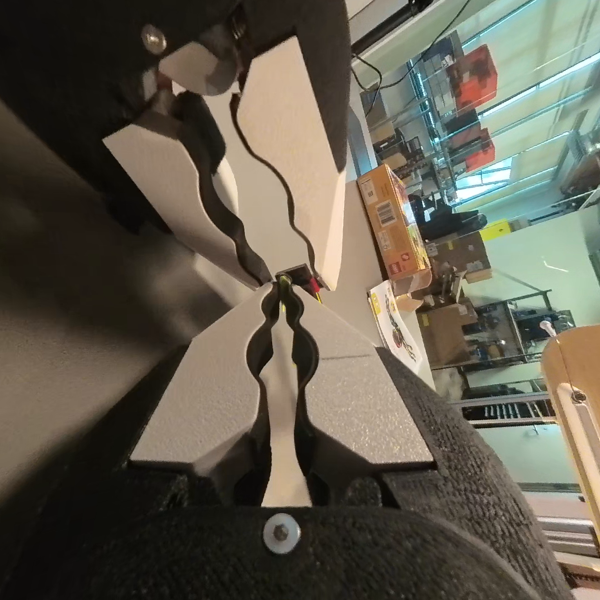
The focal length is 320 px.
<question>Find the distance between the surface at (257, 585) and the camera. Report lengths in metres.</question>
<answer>0.042 m</answer>
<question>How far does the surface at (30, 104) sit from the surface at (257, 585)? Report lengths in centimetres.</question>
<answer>14.7 cm</answer>
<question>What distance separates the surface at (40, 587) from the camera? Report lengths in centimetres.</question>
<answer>4.4 cm</answer>
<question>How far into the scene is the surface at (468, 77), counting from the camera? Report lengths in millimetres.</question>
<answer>3377 mm</answer>
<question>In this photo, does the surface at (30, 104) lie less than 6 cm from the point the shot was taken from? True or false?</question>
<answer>False</answer>
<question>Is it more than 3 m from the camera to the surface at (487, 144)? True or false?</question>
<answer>True</answer>
